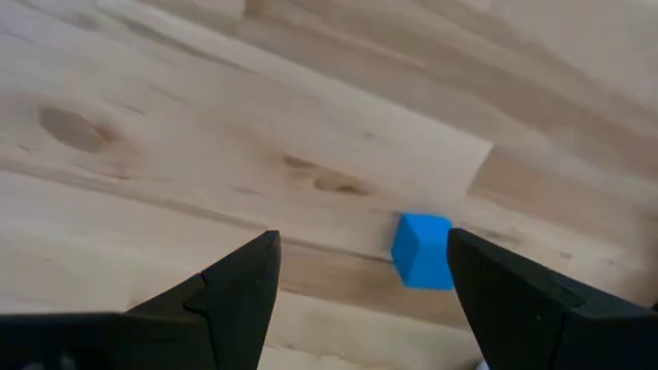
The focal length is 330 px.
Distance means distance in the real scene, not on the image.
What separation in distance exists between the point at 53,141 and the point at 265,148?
0.102m

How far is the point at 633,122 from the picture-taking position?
19.1 centimetres

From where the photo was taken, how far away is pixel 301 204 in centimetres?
19.0

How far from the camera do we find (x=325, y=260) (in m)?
0.208

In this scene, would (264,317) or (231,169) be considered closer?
(264,317)

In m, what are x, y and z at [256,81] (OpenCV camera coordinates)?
(-0.037, -0.050, 0.159)

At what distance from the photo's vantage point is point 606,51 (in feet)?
0.564

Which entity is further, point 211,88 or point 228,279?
point 211,88

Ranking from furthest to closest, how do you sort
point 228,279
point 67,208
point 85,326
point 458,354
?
point 458,354 > point 67,208 > point 228,279 > point 85,326

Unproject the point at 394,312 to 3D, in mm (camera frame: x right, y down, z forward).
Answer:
(42, 90, 237)

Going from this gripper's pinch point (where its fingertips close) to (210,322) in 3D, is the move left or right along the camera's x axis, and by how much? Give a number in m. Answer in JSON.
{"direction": "left", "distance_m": 0.033}

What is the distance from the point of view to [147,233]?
188 millimetres

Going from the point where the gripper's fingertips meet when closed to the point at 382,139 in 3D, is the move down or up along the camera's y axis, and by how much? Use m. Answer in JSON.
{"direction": "up", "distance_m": 0.044}

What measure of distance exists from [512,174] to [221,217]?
0.171m

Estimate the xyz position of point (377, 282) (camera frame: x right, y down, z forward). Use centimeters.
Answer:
(2.9, 6.3, 22.0)

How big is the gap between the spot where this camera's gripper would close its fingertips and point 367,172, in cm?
8.1

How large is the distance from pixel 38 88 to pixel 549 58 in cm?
24.7

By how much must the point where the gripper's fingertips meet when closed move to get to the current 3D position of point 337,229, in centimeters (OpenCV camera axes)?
(-0.9, 0.7, 9.0)

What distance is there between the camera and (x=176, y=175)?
0.573 ft

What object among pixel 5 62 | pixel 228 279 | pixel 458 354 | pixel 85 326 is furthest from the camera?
pixel 458 354

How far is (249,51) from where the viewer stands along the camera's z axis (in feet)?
0.502

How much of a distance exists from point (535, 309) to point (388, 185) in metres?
0.128

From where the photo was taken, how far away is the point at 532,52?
0.553ft

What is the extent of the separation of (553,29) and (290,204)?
0.162m

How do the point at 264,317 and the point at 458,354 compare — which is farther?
the point at 458,354

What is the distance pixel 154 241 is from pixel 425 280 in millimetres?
154

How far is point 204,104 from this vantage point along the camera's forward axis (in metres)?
0.161
